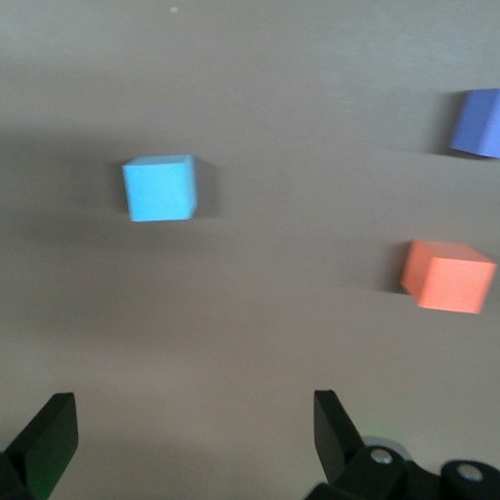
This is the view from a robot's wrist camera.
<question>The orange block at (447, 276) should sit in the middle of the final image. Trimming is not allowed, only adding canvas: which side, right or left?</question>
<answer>right</answer>
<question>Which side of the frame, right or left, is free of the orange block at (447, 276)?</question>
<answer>left</answer>
